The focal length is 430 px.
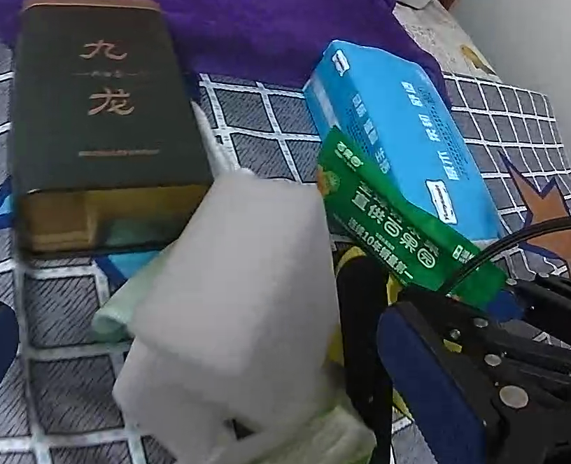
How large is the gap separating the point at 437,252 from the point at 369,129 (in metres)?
0.090

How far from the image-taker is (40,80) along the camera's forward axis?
0.145 metres

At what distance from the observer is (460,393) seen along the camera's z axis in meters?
0.079

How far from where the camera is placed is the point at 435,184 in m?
0.234

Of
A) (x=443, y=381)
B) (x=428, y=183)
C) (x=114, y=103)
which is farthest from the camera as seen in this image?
(x=428, y=183)

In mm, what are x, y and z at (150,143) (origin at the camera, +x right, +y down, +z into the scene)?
(-52, -34, 156)

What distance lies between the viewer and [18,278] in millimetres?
158

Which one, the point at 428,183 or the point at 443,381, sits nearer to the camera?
the point at 443,381

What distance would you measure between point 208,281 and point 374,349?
9.8 cm

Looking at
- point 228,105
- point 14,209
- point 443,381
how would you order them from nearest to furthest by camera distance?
point 443,381, point 14,209, point 228,105

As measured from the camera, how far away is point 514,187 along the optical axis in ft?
1.335

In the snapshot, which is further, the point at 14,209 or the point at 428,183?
the point at 428,183

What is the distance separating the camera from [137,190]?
14.9cm

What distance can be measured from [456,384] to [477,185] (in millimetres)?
203

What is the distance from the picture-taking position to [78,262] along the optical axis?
0.183 m

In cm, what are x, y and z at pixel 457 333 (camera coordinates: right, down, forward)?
(7.6, 4.4, 17.2)

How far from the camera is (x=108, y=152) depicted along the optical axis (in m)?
0.146

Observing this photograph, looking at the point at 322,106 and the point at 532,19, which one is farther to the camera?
the point at 532,19

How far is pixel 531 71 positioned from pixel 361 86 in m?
0.587

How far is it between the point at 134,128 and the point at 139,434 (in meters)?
0.127

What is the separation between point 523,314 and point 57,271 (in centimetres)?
22.8

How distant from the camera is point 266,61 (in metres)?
0.279

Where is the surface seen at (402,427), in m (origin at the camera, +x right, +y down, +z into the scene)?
(0.070, 0.111, 0.221)
